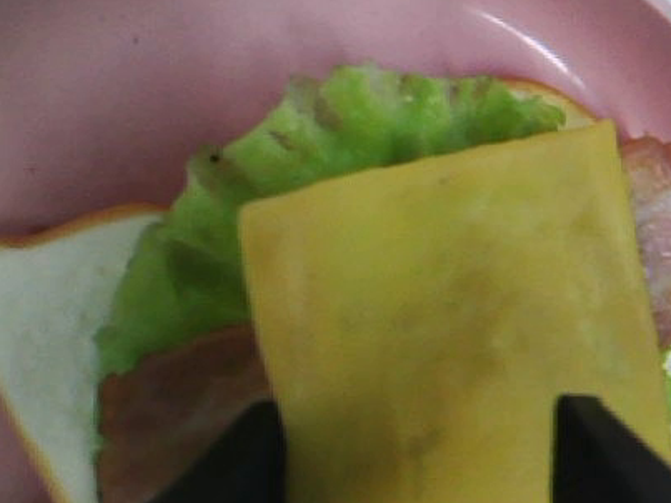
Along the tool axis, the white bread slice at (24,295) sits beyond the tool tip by 1.9 cm.
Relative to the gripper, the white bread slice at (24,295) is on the left.
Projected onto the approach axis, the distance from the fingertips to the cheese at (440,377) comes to 1.2 cm.
